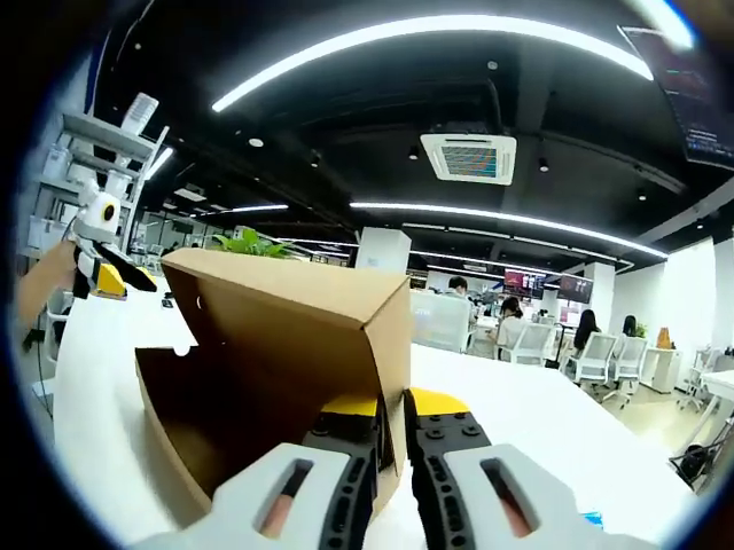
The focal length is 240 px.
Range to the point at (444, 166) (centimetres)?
Roughly 251.7 cm from the viewpoint.
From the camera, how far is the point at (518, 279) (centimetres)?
Somewhere near 305.1 cm.
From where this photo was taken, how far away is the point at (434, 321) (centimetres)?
The camera is 113.7 cm from the point at (434, 321).
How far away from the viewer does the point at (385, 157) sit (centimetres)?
The point at (385, 157) sits about 283.4 cm away.
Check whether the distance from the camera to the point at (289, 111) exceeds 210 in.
no
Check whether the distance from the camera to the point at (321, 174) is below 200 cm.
no
